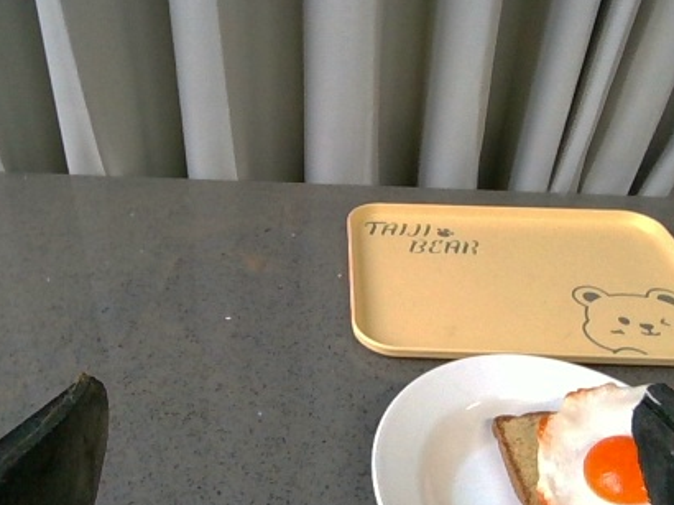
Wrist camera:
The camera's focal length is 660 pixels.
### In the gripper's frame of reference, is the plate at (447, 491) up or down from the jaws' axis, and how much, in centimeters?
23.5 cm down

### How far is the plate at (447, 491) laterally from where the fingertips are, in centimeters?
7.3 cm right

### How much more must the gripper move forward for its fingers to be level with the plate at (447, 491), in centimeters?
Approximately 18.5 cm

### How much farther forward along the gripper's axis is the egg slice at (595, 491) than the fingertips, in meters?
Approximately 0.146 m

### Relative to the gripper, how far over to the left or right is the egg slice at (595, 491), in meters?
0.135 m right

